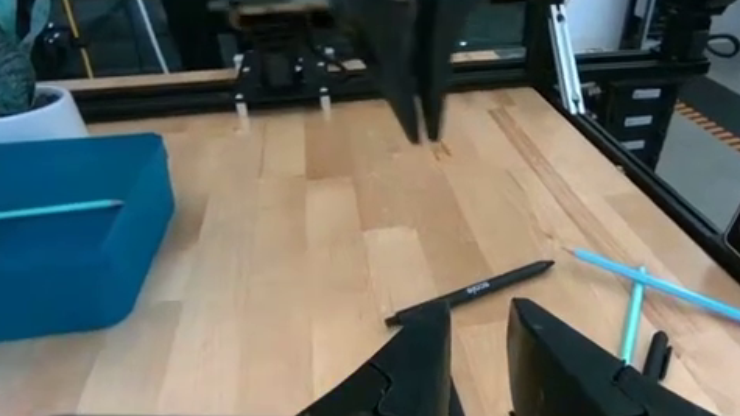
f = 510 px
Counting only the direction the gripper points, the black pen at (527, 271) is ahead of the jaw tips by 26.3 centimetres.
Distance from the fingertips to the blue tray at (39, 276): 32.7 centimetres.
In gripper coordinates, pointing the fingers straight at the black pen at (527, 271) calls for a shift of 6.2 centimetres right and 10.4 centimetres down.
